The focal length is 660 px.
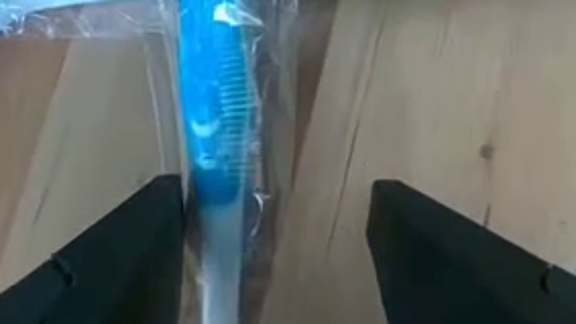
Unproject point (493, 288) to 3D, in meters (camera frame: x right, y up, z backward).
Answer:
(0.021, -0.013, -0.073)

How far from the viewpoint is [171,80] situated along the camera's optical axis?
4.34 inches

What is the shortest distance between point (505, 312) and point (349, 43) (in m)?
0.058

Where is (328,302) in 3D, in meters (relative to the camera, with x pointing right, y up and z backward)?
(0.006, -0.022, -0.110)

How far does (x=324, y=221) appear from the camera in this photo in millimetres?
111

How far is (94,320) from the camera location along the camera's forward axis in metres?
0.062

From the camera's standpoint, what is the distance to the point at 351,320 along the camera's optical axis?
0.110 meters

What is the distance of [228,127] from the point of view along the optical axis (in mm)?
101

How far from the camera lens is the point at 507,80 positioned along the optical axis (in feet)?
0.382

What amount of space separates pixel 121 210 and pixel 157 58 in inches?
1.26

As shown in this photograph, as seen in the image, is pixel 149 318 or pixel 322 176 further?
pixel 322 176

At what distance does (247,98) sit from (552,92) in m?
0.053

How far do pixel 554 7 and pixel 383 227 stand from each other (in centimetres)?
5.2

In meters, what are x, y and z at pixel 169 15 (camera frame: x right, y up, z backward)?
(-0.020, 0.025, -0.110)

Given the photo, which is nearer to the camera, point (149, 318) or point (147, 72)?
point (149, 318)

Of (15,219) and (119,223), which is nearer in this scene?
(119,223)

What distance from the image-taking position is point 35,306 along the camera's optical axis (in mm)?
64

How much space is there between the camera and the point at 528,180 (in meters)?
0.115

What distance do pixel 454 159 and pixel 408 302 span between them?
0.101 feet

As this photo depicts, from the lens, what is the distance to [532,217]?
0.115m

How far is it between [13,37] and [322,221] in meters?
0.061
